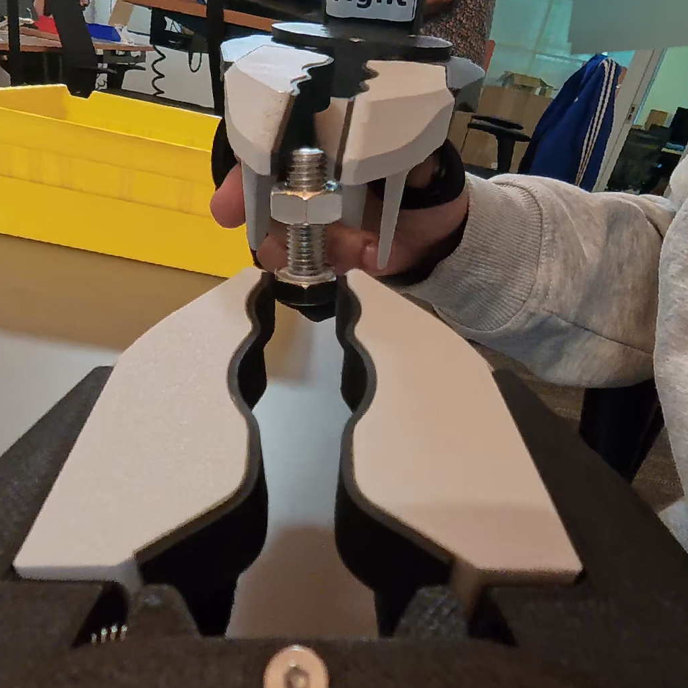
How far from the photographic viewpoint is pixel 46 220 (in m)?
0.415

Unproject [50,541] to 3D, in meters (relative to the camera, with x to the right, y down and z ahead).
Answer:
(-0.036, 0.024, 0.066)

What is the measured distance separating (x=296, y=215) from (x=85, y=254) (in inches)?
14.73

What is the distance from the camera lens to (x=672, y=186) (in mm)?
346

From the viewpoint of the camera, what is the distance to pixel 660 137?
15.861ft

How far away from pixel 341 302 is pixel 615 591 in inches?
2.77

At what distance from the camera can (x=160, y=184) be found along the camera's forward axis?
39.6cm

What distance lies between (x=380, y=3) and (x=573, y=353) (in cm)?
22.5

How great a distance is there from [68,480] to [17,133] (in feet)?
1.323

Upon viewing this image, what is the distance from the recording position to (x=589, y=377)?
349mm

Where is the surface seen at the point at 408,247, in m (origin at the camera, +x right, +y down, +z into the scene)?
(0.030, -0.048, 0.270)

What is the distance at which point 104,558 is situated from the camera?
0.064m

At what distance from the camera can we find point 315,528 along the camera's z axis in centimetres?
23.5

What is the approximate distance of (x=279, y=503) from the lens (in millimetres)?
243

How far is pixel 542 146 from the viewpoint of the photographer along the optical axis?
2183mm

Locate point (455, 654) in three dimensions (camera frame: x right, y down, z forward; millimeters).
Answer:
(10, 30, 55)
